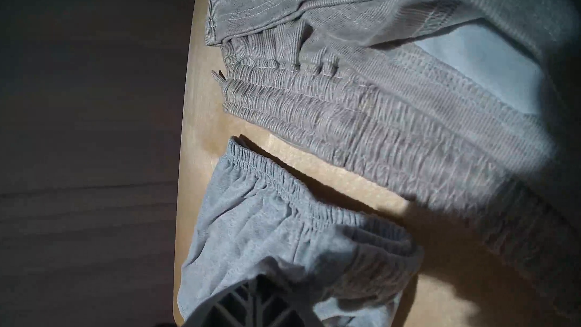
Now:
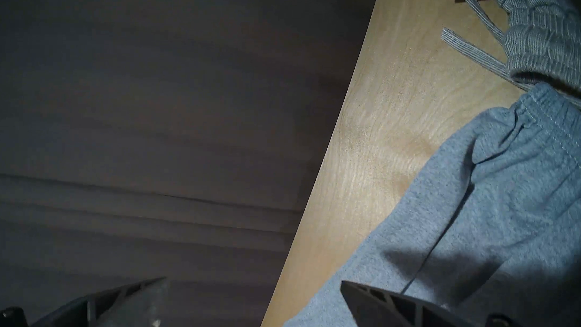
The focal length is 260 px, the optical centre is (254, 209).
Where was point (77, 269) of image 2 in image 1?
[18, 273]
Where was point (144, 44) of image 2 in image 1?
[34, 57]
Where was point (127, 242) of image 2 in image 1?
[56, 238]
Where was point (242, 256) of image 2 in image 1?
[166, 228]
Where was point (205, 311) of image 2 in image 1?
[145, 283]
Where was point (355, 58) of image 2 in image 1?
hidden
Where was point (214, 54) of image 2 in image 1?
[99, 53]
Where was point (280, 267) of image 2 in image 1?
hidden
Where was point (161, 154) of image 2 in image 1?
[68, 151]
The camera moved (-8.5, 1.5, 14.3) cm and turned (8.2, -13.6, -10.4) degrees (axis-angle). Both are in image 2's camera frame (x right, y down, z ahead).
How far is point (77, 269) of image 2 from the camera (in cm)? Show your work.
Same point in image 1: (18, 273)
Lens distortion: too large to triangulate
Estimated depth ≈ 86.7 cm
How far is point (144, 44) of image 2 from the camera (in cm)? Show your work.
Same point in image 1: (34, 57)
Lens distortion: too large to triangulate
Estimated depth ≈ 61.7 cm
